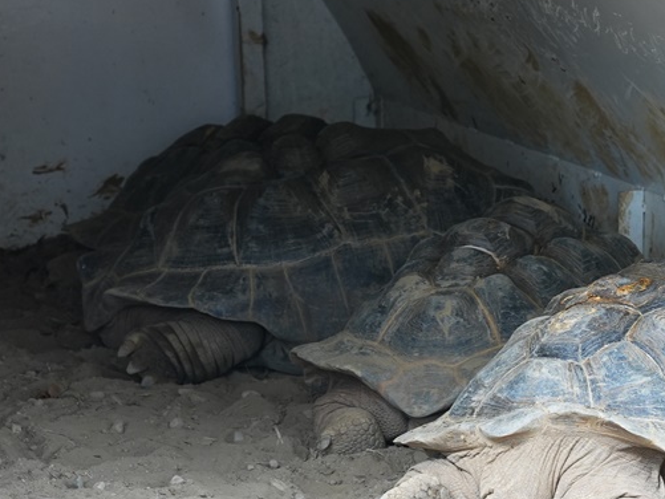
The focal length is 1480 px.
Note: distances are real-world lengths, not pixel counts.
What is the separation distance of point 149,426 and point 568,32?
207 cm

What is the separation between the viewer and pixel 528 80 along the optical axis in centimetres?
607

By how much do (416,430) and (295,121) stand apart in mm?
2897

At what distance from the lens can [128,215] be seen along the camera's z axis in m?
7.27

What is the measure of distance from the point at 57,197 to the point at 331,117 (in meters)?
1.56

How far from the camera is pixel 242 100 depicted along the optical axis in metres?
8.28

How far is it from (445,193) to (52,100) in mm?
2721

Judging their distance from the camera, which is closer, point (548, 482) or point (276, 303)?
point (548, 482)

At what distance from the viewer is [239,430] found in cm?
523

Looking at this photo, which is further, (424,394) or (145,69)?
(145,69)

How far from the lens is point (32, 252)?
7.84 m

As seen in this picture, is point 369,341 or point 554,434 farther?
point 369,341

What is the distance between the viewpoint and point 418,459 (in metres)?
4.91

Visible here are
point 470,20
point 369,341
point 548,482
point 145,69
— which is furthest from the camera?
point 145,69

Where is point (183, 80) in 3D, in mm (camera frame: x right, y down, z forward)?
(-810, -925, 8222)

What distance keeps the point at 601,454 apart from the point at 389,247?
2.00 metres

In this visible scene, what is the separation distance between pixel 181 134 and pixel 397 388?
11.9ft

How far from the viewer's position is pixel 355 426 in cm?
497

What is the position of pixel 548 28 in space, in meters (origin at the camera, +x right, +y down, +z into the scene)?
(0.81, -0.83, 5.50)

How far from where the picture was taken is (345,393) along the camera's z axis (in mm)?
5139

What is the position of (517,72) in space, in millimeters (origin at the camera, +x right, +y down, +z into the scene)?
(767, -737, 6123)

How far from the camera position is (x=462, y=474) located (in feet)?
14.4

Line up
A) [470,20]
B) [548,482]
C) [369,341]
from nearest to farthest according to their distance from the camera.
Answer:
[548,482] → [369,341] → [470,20]
